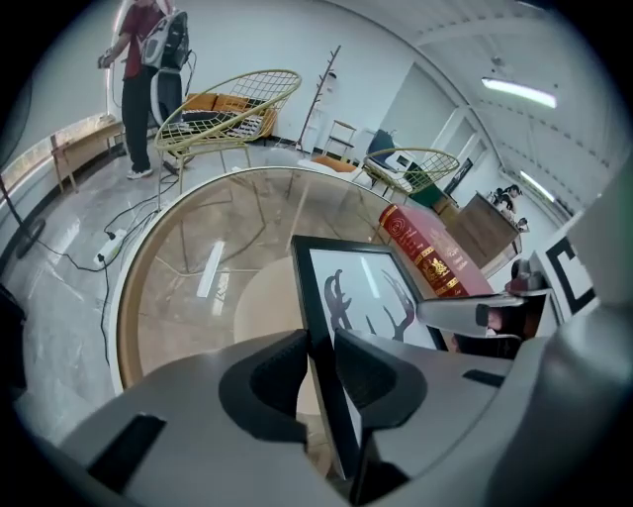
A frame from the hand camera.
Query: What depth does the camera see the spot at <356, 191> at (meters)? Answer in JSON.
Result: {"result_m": 0.400}
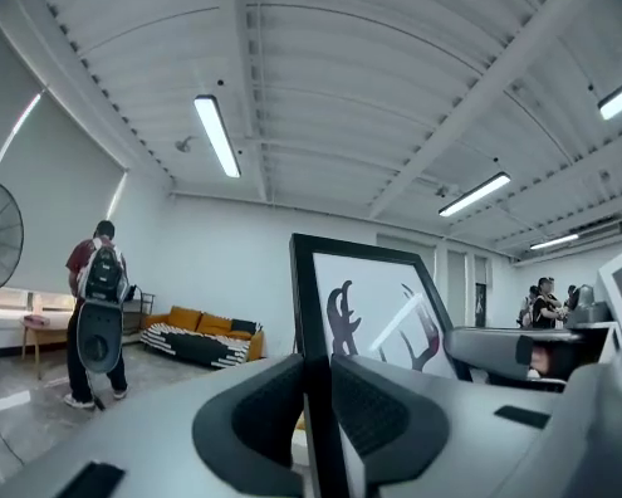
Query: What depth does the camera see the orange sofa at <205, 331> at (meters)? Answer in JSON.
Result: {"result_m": 2.564}
